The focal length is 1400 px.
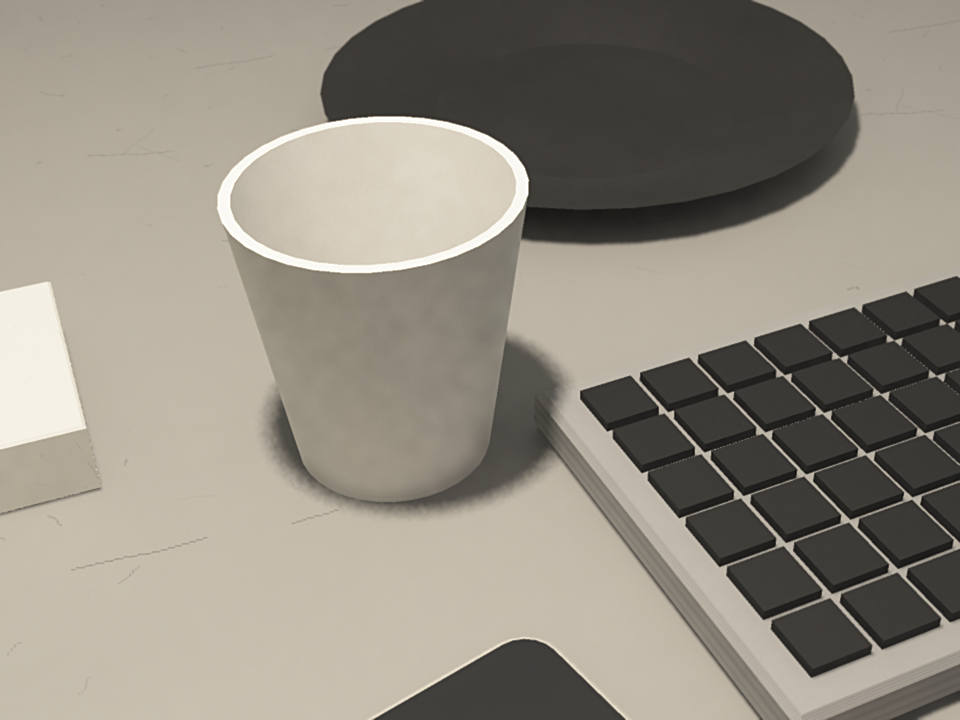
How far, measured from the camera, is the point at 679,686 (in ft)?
1.073

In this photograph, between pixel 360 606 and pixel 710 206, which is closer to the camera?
pixel 360 606

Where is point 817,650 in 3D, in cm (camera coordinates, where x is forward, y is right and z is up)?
(31.2, 7.5, -6.5)

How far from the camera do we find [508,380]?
0.423 metres

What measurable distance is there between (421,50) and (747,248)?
7.29 inches

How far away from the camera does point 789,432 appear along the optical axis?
37.3 centimetres

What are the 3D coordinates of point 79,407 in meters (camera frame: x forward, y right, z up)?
(0.382, -0.109, -0.013)

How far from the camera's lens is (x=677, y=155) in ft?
1.719

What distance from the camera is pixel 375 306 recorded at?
1.083ft

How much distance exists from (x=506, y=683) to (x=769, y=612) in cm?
6.3

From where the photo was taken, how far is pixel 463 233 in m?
0.389

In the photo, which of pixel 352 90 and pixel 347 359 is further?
pixel 352 90

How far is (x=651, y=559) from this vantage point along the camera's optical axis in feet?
1.151

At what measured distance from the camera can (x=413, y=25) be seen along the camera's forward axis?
0.601 m

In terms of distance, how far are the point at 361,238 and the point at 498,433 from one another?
68mm

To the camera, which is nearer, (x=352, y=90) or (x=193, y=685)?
(x=193, y=685)

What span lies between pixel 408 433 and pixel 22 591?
10.6cm

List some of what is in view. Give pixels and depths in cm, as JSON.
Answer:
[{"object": "plate", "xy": [606, 90], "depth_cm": 57.0}]
